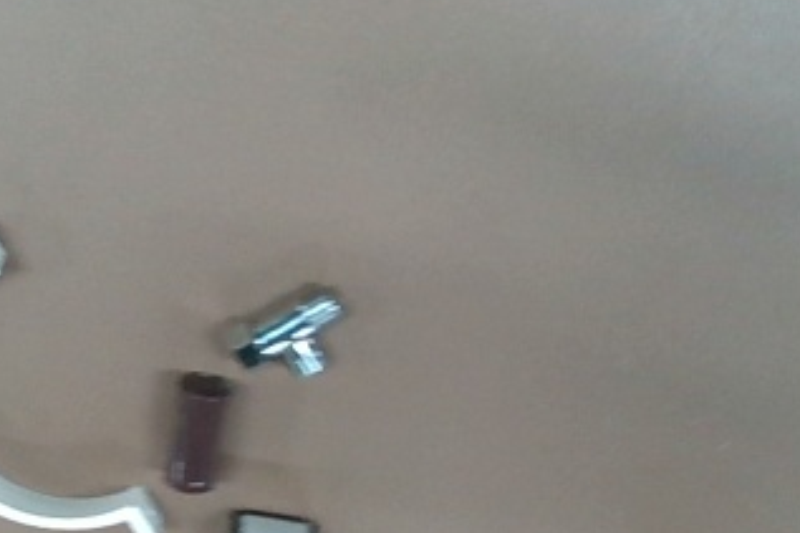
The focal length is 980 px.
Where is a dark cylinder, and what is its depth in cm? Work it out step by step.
Position in the image: (203, 392)
Edges: (190, 490), (207, 375)
Apparent span = sqrt((207 - 190)^2 + (490 - 375)^2) = 116 px
True span ≈ 6.4 cm
Depth = focal length * true span / apparent span = 980 * 6.4 / 116 = 54.1 cm
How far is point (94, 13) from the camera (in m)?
0.453
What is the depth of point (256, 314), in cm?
52.1
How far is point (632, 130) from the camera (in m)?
0.484
